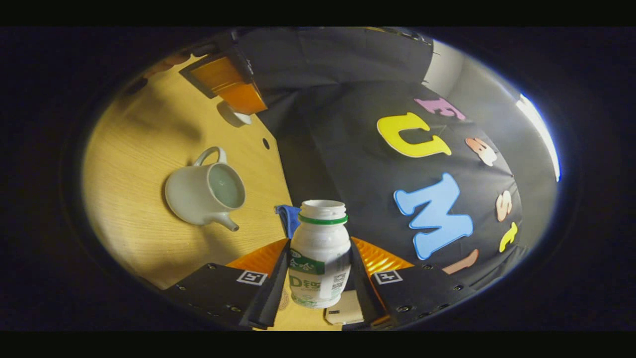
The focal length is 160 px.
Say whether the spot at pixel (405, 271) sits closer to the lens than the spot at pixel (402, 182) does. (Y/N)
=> Y
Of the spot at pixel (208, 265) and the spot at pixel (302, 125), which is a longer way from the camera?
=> The spot at pixel (302, 125)
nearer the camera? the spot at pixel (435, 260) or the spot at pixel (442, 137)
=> The spot at pixel (435, 260)
